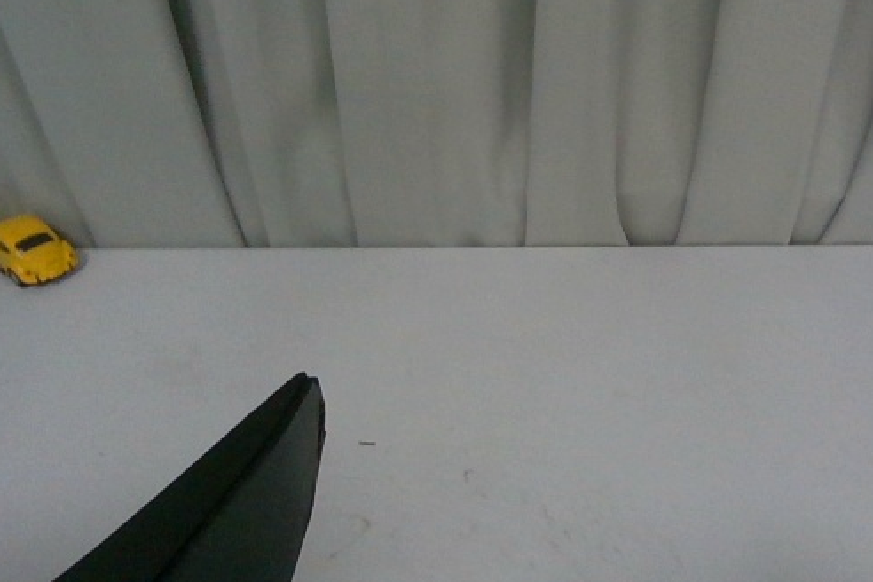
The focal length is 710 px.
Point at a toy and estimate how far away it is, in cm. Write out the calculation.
Pixel: (20, 247)
Edges: (9, 277), (45, 222)
Span in the image = sqrt((45 - 9)**2 + (277 - 222)**2) = 66 px
Real span ~ 5.0 cm
Depth = focal length * real span / span in the image = 710 * 5.0 / 66 = 53.8 cm
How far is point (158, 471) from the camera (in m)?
0.407
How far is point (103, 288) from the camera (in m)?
0.563
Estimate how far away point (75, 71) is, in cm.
50.5
